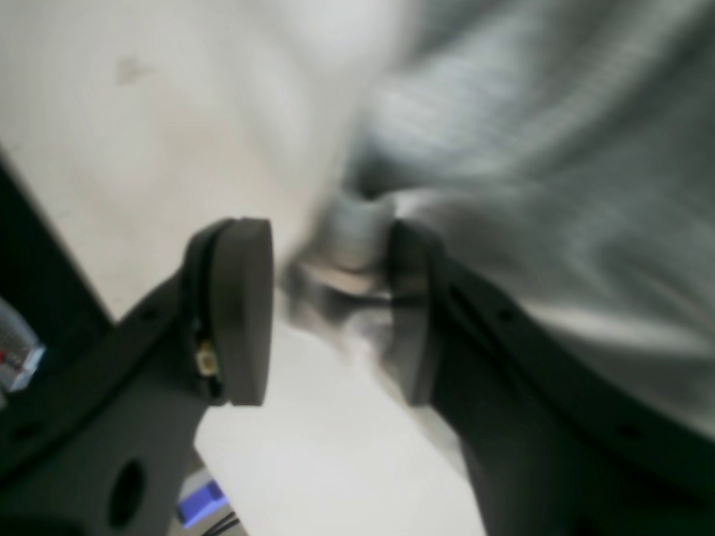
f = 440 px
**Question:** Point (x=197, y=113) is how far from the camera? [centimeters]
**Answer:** around 19.1 cm

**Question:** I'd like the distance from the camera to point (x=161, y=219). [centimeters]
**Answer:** around 20.4 cm

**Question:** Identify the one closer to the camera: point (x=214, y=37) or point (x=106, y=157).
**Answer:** point (x=214, y=37)

